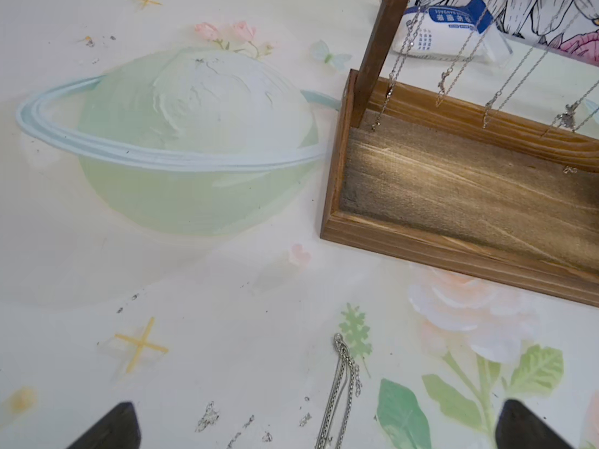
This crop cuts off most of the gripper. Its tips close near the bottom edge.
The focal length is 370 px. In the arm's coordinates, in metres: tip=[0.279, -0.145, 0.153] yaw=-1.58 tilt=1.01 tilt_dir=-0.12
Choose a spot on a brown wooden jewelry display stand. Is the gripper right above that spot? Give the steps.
Brown wooden jewelry display stand: at (455, 195)
Spot straight below the gripper: (279, 437)
Offset right in the image ≈ 0.150 m
Offset up in the image ≈ 0.181 m
Image right, in the arm's axes = (cos(yaw), sin(yaw)) = (cos(-1.58), sin(-1.58)) = (-0.009, -1.000)
Image up, in the arm's axes = (-sin(yaw), cos(yaw)) = (1.000, -0.009)
Move = offset right × image right + offset up × image up = 0.150 × (-0.009, -1.000) + 0.181 × (1.000, -0.009) = (0.180, -0.152) m
Target = tip + move = (0.279, -0.145) + (0.180, -0.152) = (0.459, -0.297) m
Length of the move = √(0.180² + (-0.152)²) = 0.236 m
Lined up (within 0.02 m)? 0.236 ≥ 0.02, so no
